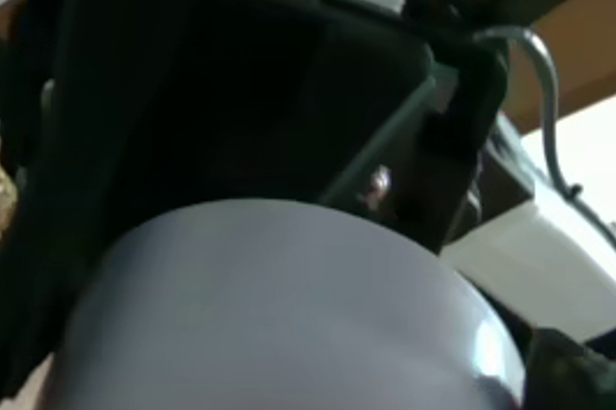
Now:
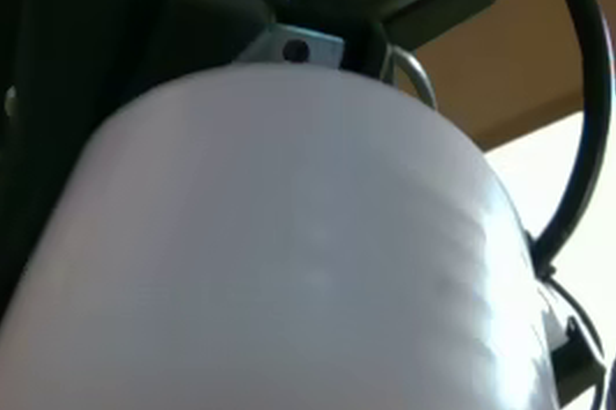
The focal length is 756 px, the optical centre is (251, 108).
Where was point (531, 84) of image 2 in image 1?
[595, 53]
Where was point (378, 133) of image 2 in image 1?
moved
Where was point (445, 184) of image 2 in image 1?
moved
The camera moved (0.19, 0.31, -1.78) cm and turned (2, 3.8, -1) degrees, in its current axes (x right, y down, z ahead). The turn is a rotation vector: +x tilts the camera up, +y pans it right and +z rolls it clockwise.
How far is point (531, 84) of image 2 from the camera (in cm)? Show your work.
In image 1: (595, 53)
Lens distortion: small
Corrected for the turn = (595, 53) rotated by (-2, -3.8, 1) degrees = (536, 86)
Parallax in x = 536 − 531 = 5 px, too small to triangulate
Depth ≈ 102.2 cm
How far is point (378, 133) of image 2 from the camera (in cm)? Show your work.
In image 1: it moved, so can't triangulate
Depth ≈ 10.2 cm
